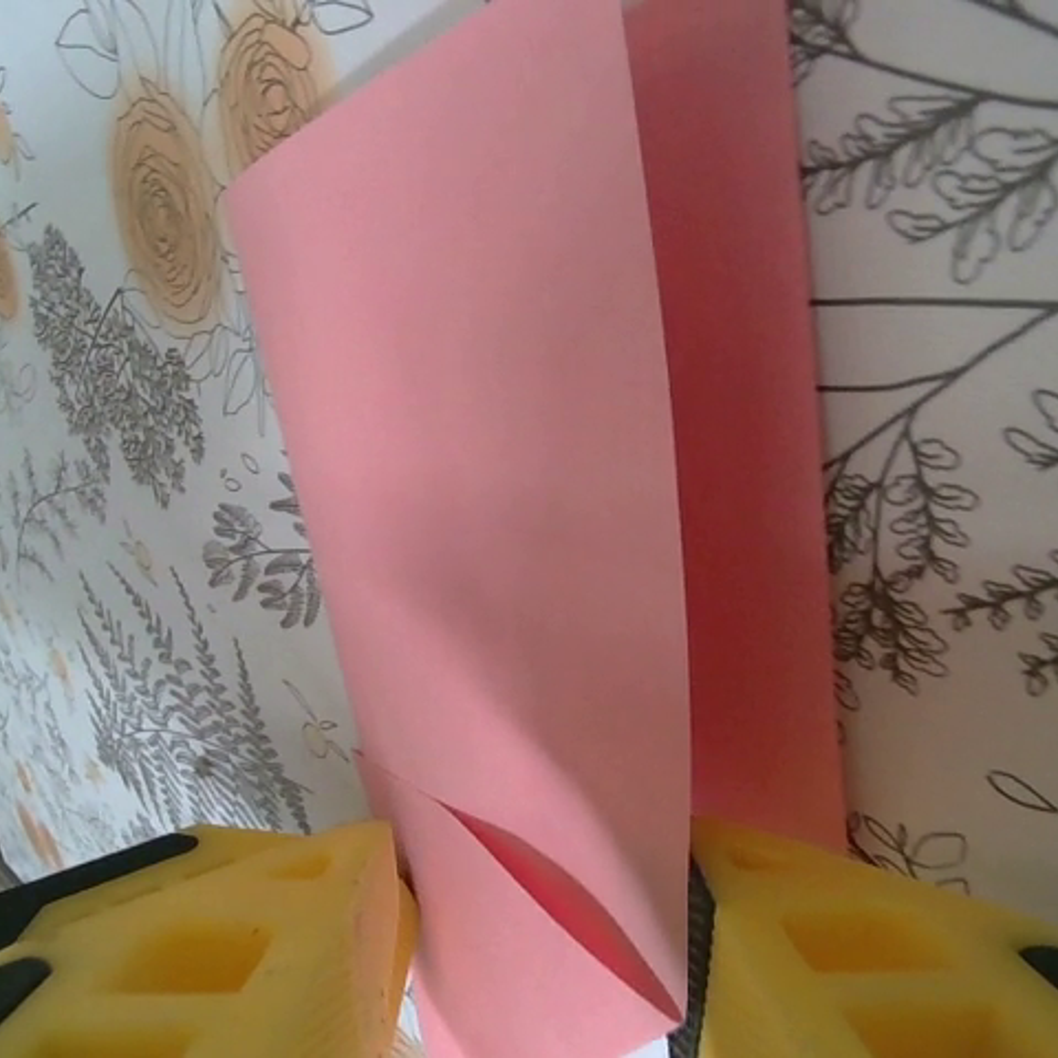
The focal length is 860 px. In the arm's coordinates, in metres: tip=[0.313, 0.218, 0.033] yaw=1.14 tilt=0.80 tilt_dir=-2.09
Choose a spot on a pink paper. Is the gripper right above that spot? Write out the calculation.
Pink paper: at (446, 243)
Spot straight below the gripper: (585, 814)
Offset right in the image ≈ -0.025 m
Offset up in the image ≈ 0.062 m
Image right, in the arm's axes = (cos(yaw), sin(yaw)) = (cos(1.14), sin(1.14)) = (0.418, 0.909)
Image up, in the arm's axes = (-sin(yaw), cos(yaw)) = (-0.909, 0.418)
Move = offset right * image right + offset up * image up = -0.025 * (0.418, 0.909) + 0.062 * (-0.909, 0.418) = (-0.067, 0.003) m
New position = tip + move = (0.313, 0.218) + (-0.067, 0.003) = (0.246, 0.221) m
Length of the move = sqrt((-0.067)^2 + 0.003^2) = 0.067 m
Lined up (within 0.02 m)? 0.067 >= 0.02, so no
